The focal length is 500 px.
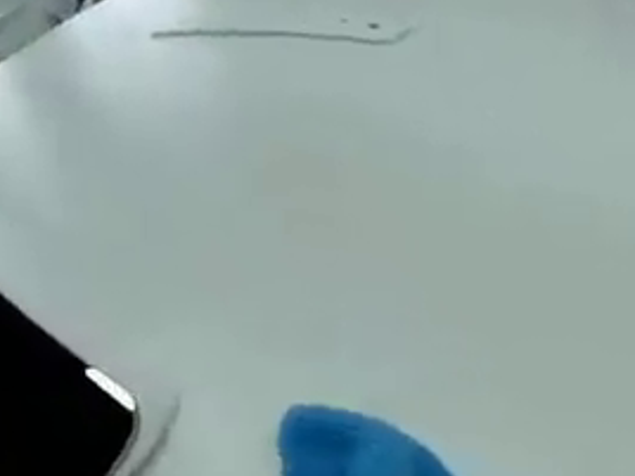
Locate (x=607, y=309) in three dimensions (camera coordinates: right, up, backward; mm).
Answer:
(105, -21, -160)

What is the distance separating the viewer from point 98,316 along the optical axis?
201mm

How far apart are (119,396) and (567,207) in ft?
0.646

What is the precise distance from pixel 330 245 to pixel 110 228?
12.1 centimetres

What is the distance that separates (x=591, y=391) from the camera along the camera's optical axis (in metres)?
0.137

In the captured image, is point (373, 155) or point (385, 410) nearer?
point (385, 410)

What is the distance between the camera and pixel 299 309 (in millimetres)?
182

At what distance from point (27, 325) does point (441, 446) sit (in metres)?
0.184

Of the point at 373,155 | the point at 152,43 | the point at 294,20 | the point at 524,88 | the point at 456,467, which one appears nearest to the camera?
the point at 456,467

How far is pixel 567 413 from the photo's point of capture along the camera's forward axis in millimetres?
134

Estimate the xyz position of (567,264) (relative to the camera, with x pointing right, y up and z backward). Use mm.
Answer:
(96, -6, -178)

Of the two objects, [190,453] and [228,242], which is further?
[228,242]

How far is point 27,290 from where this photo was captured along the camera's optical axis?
0.744 ft

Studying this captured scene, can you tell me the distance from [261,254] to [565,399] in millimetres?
130

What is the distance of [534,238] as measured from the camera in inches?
7.49

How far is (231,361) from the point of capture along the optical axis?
170mm

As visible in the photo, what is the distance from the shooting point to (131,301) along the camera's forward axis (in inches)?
7.98
